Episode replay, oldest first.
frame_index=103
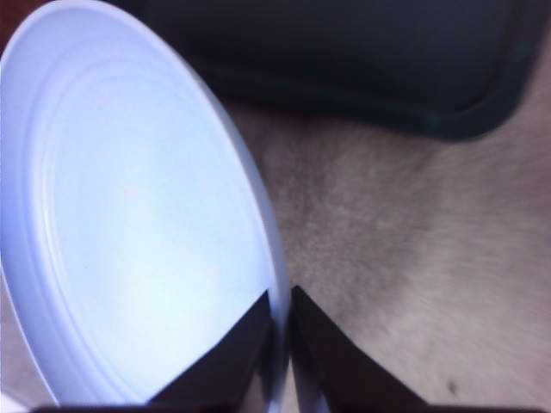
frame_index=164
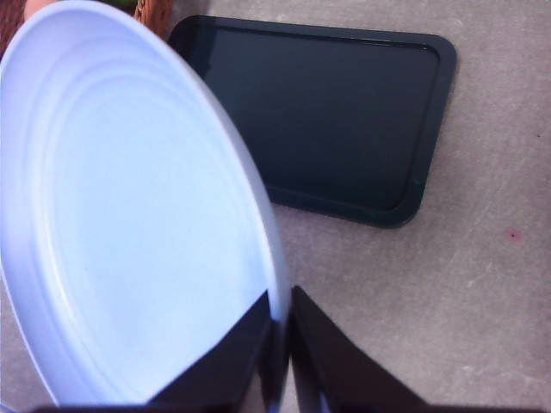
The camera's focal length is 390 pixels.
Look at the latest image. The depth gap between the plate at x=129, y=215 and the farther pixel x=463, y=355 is 3.3 inches.
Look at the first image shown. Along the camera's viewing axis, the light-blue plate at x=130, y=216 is 6.9 inches out.
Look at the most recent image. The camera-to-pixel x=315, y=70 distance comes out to 13.4 inches.
